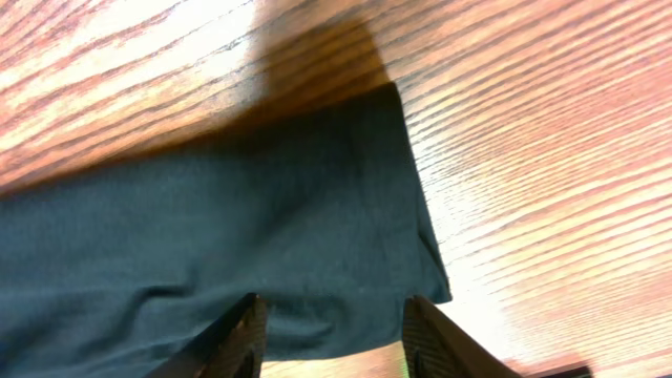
[request] What advance is still needed to bring the fingertips level with the black fabric near column 280, row 215?
[reply] Around 6.7 centimeters to go.
[request] Camera view: the black fabric near column 280, row 215 left or right of the gripper?
[reply] Left, judging by the image.
